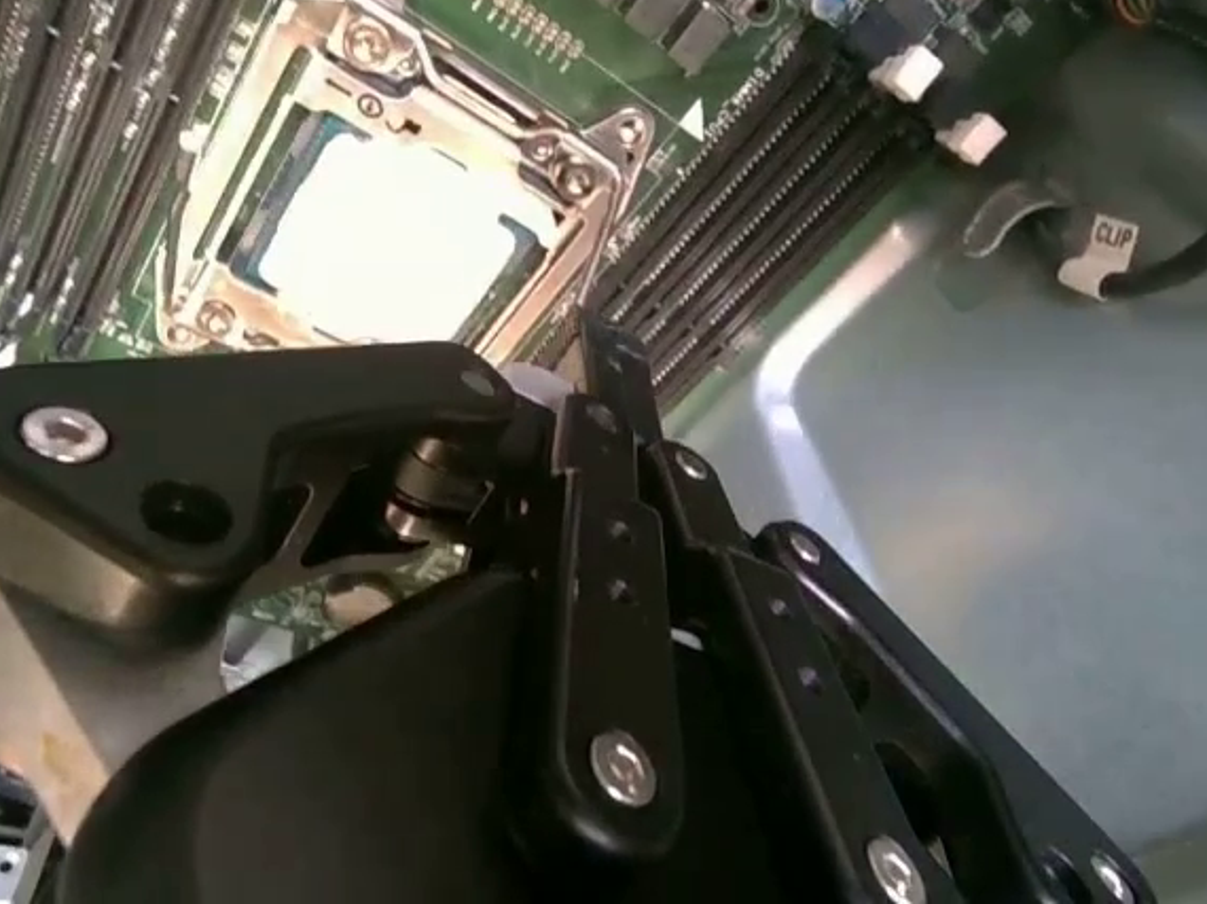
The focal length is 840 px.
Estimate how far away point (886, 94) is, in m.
0.15
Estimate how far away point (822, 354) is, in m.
0.20
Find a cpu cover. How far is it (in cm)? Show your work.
Position in the image: (587, 151)
Endpoints: (226, 100), (543, 327)
Span in pixels = √((543 - 226)² + (327 - 100)²) = 390 px
True span ≈ 7.9 cm
Distance from the camera = focal length · true span / span in pixels = 840 · 7.9 / 390 = 17.0 cm
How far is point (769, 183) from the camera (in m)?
0.17
